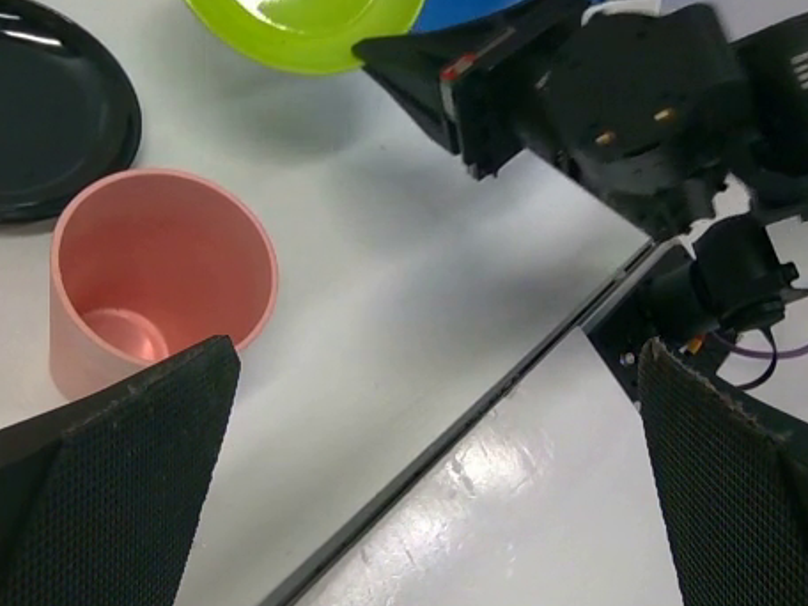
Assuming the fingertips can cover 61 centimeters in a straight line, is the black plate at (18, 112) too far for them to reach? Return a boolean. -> False
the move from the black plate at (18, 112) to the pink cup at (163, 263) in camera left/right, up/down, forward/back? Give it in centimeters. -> Right by 10.2 centimeters, down by 8.4 centimeters, back by 4.6 centimeters.
